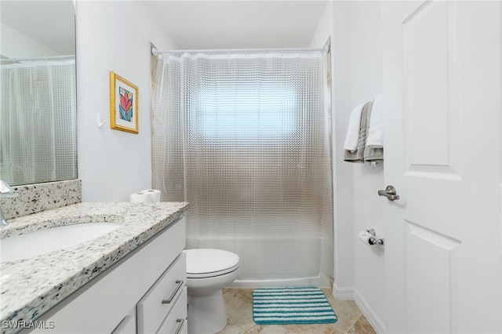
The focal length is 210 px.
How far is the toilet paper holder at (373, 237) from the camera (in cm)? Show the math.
Edges: (368, 239), (383, 239)
Actual span ≈ 9.3 cm
Span in the image = 383 - 368 = 15 px
Depth = focal length · actual span / span in the image = 210 · 9.3 / 15 = 130.2 cm
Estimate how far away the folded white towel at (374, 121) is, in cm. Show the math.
Edges: (379, 94), (379, 148)
Actual span ≈ 27.8 cm
Span in the image = 148 - 94 = 54 px
Depth = focal length · actual span / span in the image = 210 · 27.8 / 54 = 108.1 cm
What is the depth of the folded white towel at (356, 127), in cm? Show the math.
Edges: (361, 103), (351, 152)
Actual span ≈ 30.6 cm
Span in the image = √((361 - 351)² + (152 - 103)²) = 50 px
Depth = focal length · actual span / span in the image = 210 · 30.6 / 50 = 128.5 cm
